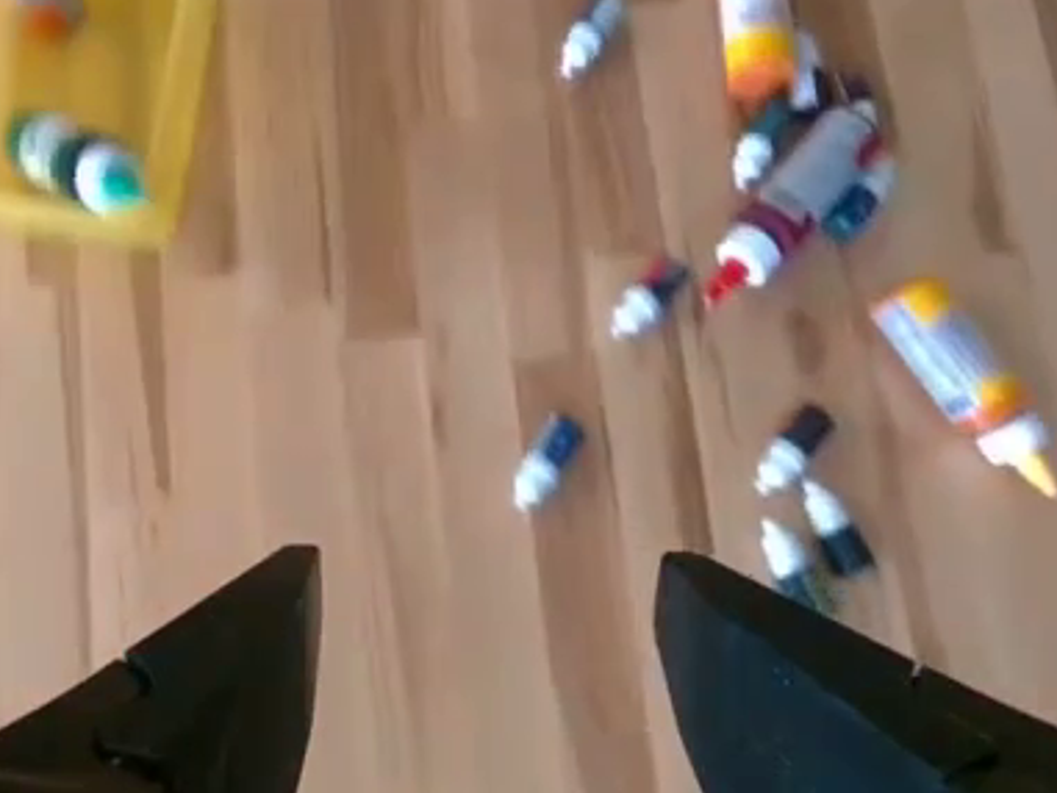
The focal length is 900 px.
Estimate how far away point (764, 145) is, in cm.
46.5
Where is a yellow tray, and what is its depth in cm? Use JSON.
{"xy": [117, 76], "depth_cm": 50.0}
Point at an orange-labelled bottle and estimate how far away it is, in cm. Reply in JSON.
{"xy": [739, 4], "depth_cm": 46.6}
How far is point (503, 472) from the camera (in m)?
0.455
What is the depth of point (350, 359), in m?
0.468
